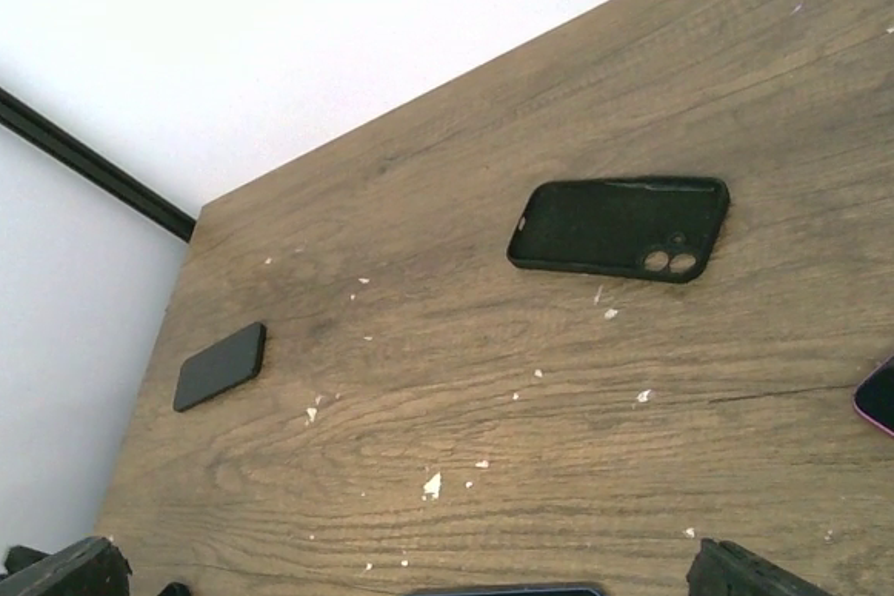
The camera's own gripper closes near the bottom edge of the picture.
In gripper-forward terms, how far away is the black phone case at <650, 228> from the tips?
A) 339 mm
B) 638 mm
C) 1200 mm
D) 180 mm
A) 339 mm
In the photo, does the black phone case at <650, 228> appear to the left of the hand?
A) Yes
B) No
B) No
